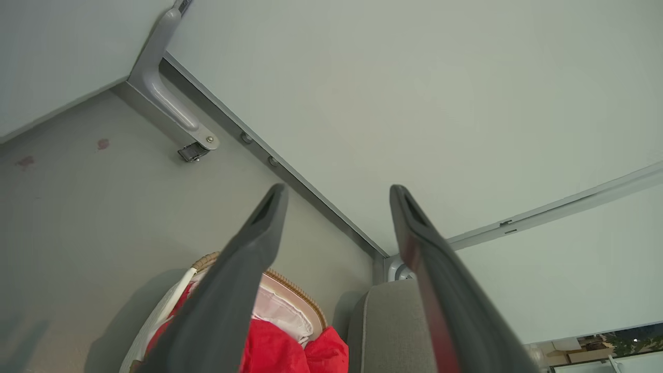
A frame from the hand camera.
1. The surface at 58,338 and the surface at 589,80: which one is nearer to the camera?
surface at 58,338
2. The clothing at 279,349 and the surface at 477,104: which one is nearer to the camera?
clothing at 279,349
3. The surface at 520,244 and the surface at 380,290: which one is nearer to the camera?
surface at 380,290
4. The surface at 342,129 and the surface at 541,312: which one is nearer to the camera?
surface at 342,129
